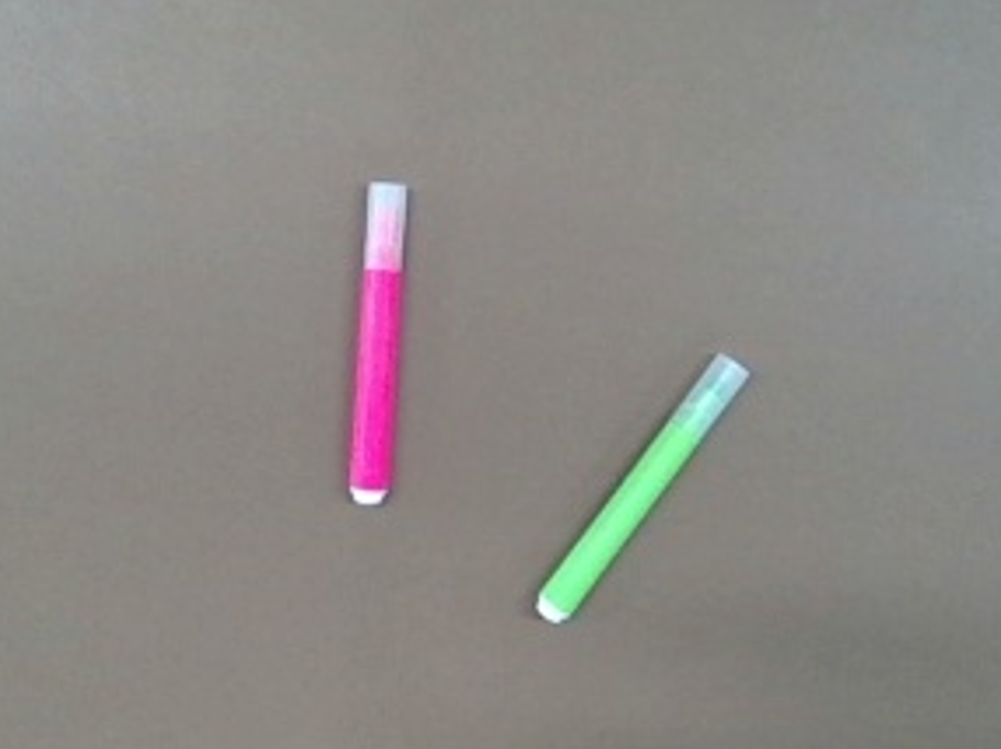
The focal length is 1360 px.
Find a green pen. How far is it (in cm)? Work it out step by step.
Position in the image: (705, 404)
Edge pixels: (545, 618), (734, 362)
Size in pixels = √((734 - 545)² + (618 - 362)²) = 318 px
Physical size ≈ 13.3 cm
Distance from the camera = focal length · physical size / size in pixels = 1360 · 13.3 / 318 = 56.9 cm
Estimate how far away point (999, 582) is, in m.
0.576
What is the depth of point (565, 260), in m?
0.565
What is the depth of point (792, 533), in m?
0.576
